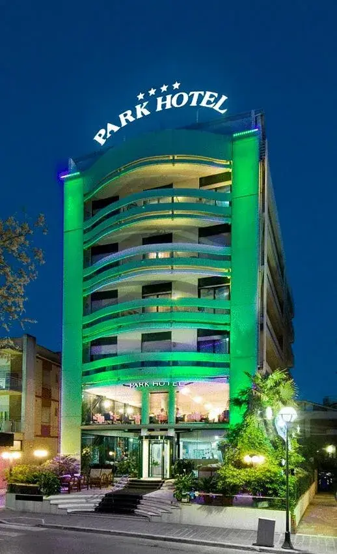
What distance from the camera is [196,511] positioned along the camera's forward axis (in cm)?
2462

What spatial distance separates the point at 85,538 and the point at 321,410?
51.1m

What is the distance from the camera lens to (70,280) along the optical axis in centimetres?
4369

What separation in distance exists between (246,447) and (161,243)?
1766 centimetres

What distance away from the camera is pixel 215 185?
4162 centimetres

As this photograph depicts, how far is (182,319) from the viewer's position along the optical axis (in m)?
38.1

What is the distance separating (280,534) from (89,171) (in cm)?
2994

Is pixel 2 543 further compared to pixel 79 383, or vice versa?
pixel 79 383

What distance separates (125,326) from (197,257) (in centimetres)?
670

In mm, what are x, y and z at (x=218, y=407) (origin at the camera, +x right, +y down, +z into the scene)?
(3417, 8912, 40438)

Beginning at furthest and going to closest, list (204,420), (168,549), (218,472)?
(204,420) → (218,472) → (168,549)

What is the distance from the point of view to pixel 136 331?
39969mm

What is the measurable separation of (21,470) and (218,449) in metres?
11.4

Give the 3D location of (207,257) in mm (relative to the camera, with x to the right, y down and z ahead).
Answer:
(2678, -1306, 40062)

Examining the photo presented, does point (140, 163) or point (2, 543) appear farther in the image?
point (140, 163)

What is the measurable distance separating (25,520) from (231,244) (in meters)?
21.3

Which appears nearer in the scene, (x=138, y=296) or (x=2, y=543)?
(x=2, y=543)

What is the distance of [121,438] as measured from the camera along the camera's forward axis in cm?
4503

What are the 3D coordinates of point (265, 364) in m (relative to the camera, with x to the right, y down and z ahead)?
(6.36, 5.73, 38.53)

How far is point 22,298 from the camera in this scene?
21.6m

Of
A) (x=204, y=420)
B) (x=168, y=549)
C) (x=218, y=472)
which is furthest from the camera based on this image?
(x=204, y=420)

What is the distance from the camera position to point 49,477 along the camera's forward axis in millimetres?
30328

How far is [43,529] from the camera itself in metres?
24.2
